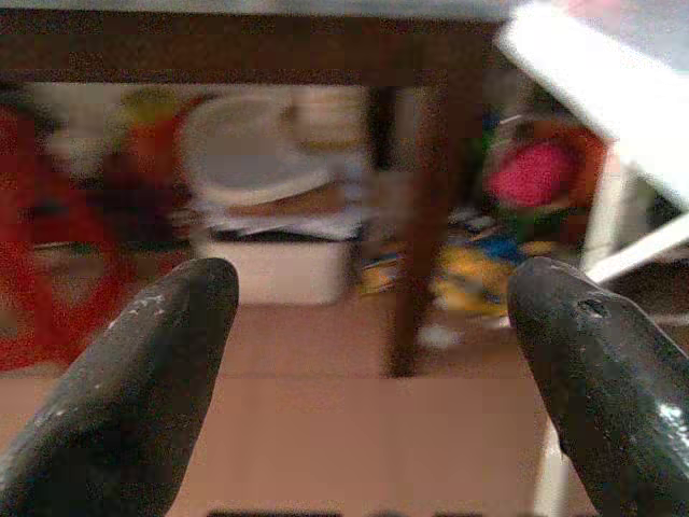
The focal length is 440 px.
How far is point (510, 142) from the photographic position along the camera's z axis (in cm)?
92.7

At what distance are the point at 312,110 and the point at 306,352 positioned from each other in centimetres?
52.9

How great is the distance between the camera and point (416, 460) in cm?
79.0

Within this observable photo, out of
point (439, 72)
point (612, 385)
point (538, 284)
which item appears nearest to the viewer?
point (612, 385)

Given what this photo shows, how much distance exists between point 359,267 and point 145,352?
97.5cm

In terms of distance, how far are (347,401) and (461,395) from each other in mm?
230

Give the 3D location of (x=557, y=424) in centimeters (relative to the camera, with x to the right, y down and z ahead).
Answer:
(3.7, 3.0, 7.9)

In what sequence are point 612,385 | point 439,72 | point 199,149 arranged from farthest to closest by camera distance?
point 199,149, point 439,72, point 612,385

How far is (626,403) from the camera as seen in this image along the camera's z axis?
0.205ft

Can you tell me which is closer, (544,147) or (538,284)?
(538,284)

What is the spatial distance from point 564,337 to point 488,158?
0.96 meters

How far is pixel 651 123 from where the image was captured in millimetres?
245

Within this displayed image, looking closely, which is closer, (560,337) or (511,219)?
(560,337)

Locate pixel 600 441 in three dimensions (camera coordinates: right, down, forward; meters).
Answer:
(0.038, 0.028, 0.067)

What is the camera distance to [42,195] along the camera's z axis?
82.0cm

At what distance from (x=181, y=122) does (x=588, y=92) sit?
94.4 centimetres

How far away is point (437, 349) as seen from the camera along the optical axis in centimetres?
95.7

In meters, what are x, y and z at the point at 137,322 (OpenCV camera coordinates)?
(-0.033, 0.010, 0.068)

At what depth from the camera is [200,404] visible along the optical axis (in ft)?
0.26

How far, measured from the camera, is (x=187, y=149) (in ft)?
3.23

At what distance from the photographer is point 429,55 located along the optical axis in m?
0.45

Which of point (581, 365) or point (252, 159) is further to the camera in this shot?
point (252, 159)

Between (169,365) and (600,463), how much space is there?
2.67 inches
